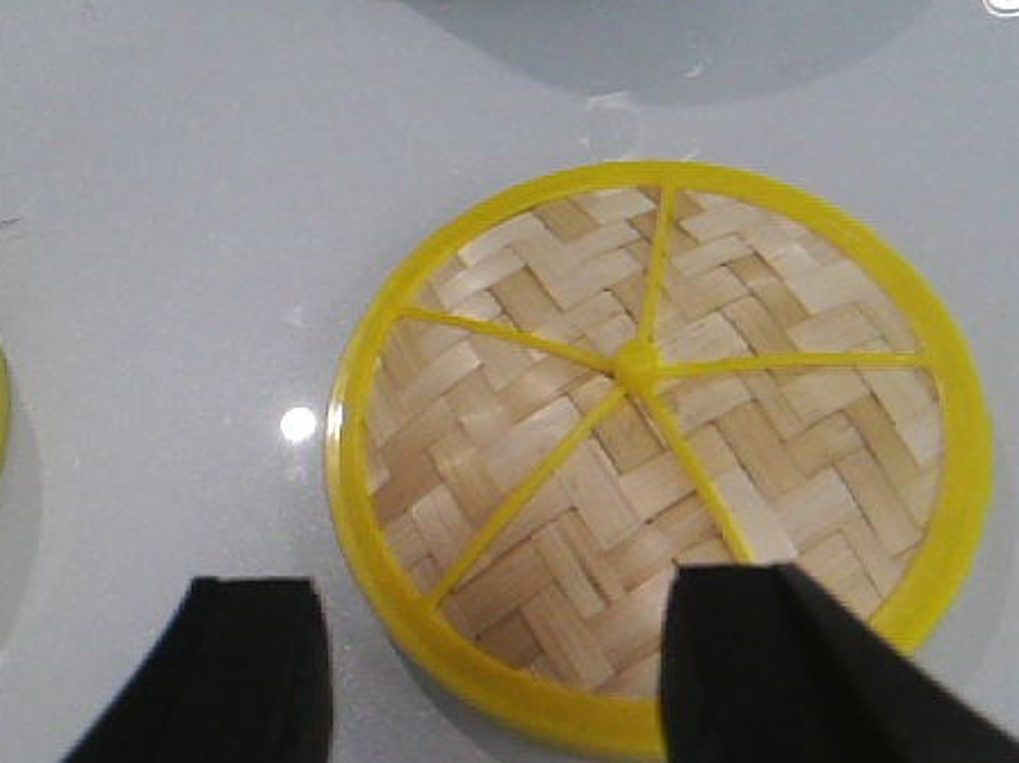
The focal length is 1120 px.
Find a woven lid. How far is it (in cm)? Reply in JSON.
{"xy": [659, 447], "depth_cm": 35.7}
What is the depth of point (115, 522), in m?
0.41
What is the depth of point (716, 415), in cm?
36.1
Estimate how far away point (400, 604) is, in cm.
36.2
